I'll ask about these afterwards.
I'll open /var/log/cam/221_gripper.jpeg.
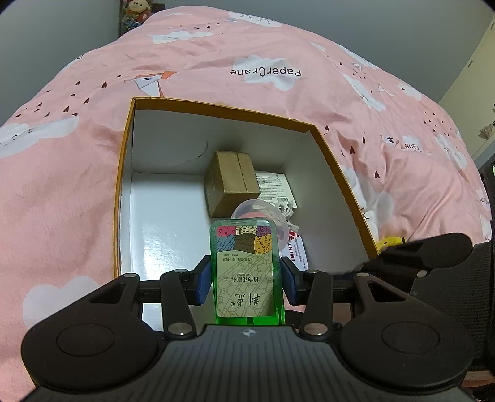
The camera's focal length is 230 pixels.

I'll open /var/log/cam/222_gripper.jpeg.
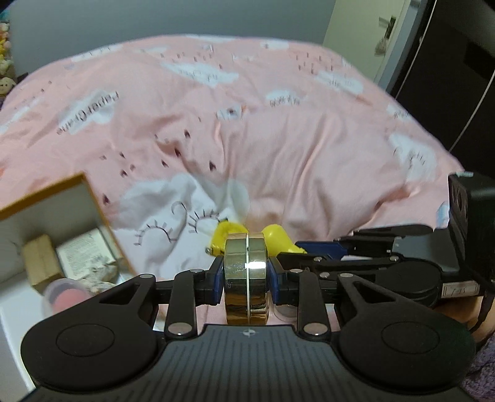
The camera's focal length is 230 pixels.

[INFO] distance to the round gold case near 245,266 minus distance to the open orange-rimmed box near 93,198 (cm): -6.2
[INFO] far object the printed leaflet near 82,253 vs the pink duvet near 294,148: pink duvet
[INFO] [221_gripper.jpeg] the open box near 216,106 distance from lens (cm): 21.9
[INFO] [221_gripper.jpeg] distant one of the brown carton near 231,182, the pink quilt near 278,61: pink quilt
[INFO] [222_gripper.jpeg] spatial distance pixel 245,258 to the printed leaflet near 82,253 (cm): 22.3
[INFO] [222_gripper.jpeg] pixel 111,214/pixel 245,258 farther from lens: pixel 111,214
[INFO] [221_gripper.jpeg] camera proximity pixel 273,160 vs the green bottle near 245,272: green bottle near 245,272
